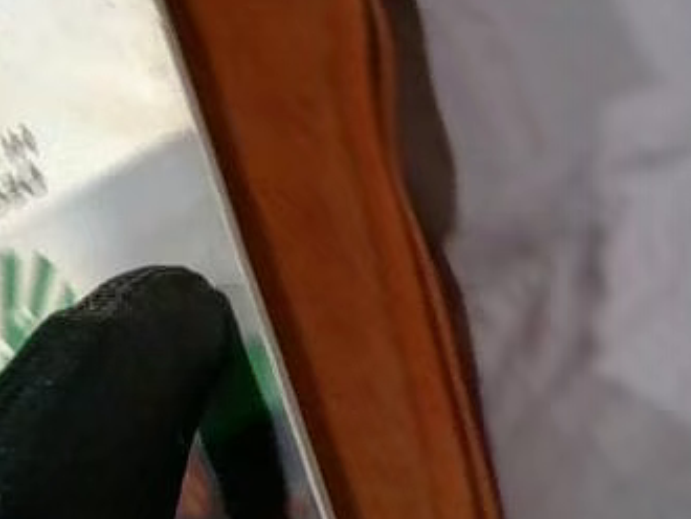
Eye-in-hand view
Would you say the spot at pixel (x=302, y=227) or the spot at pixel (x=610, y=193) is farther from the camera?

spot at pixel (x=610, y=193)

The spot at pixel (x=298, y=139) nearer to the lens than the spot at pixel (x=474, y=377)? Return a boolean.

True

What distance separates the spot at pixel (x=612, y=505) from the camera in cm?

12.4

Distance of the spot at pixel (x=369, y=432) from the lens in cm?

11.6

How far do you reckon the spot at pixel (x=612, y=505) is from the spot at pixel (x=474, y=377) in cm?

3.8

